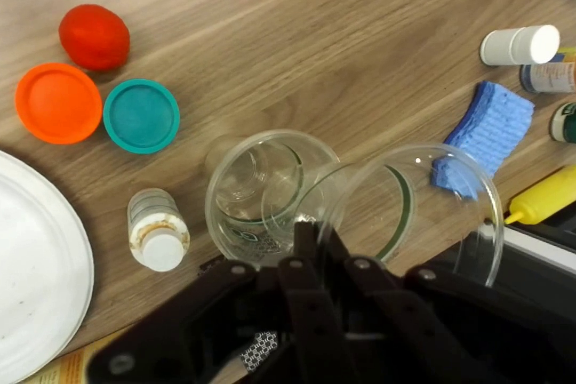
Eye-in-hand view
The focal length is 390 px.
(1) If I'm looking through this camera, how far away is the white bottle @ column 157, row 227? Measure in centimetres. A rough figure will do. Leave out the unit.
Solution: 27
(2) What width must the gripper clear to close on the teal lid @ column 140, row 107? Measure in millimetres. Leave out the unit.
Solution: 50
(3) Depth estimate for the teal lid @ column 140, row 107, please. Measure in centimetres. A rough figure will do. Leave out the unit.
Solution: 27
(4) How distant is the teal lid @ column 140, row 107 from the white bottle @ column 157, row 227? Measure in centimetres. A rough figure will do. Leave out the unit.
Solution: 8
